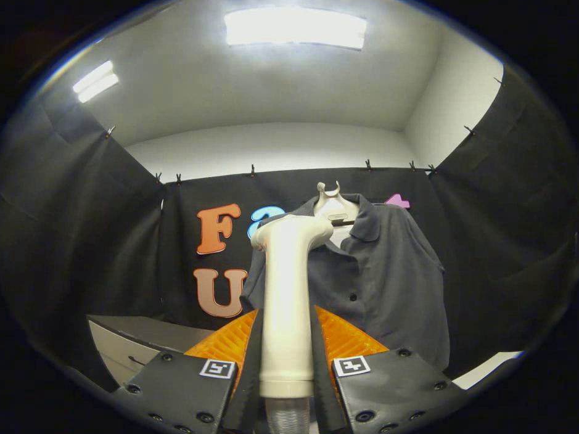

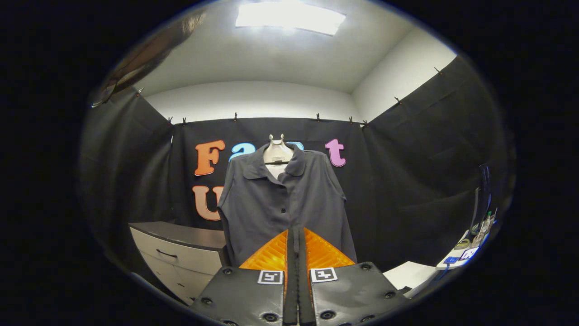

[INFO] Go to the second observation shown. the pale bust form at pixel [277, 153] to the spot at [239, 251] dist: 0.48 m
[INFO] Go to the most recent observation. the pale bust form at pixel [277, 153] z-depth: 0.62 m
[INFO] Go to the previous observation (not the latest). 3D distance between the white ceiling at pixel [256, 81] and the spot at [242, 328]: 2.46 m
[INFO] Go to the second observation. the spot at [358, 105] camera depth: 2.27 m
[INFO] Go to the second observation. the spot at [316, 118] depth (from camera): 1.48 m
